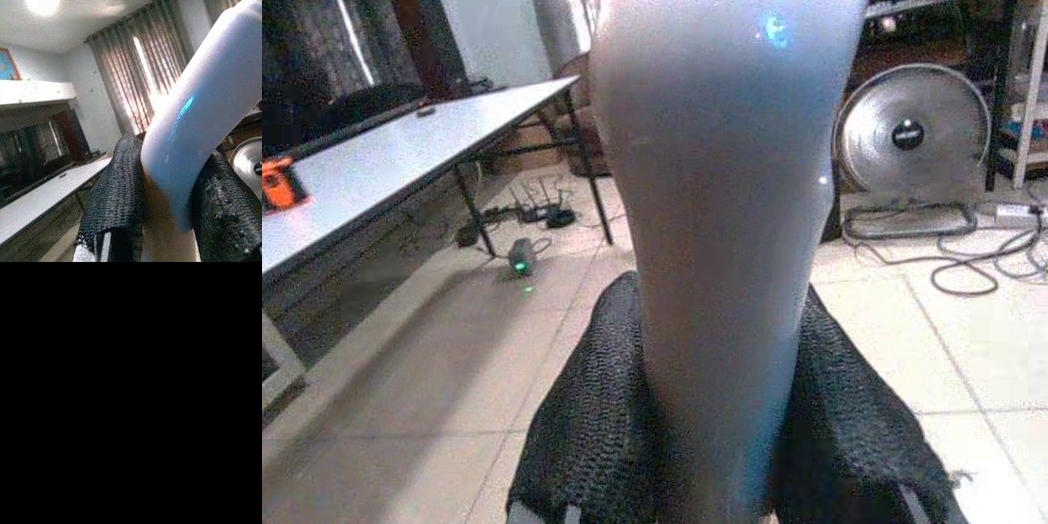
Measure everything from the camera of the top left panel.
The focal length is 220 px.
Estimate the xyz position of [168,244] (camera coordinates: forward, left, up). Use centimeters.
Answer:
(7.8, -1.3, -4.0)

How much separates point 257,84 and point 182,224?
5.0cm

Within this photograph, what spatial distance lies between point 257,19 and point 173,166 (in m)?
0.05

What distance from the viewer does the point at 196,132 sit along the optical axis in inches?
2.54

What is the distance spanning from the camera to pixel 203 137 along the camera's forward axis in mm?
65

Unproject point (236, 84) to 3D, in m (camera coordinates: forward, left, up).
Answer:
(0.061, -0.030, 0.013)

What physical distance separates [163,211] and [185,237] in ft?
0.05

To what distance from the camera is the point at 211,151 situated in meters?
0.07

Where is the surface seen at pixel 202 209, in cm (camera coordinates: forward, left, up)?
(6.1, -2.0, -2.2)

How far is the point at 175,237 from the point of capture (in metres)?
0.08

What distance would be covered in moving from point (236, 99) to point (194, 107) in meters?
0.01

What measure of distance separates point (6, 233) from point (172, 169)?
1.15 metres

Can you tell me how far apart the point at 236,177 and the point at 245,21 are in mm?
45

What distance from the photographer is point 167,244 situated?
0.256 feet

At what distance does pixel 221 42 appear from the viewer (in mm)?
62

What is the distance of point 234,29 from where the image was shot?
0.200 ft

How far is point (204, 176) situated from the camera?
65 mm

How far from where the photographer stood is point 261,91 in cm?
6.4
